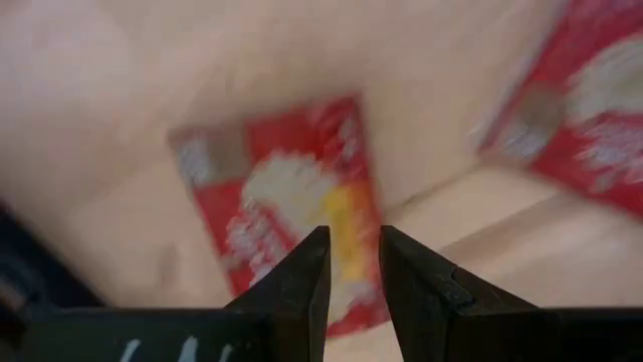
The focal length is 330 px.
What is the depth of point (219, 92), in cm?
17.2
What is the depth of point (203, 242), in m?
0.207
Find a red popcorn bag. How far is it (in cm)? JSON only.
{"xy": [273, 169], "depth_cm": 17.2}
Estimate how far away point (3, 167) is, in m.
0.179
